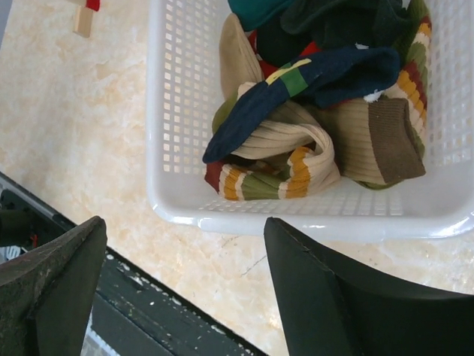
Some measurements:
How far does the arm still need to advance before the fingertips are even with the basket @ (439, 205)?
3.9 centimetres.
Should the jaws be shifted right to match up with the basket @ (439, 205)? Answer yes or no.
Yes.
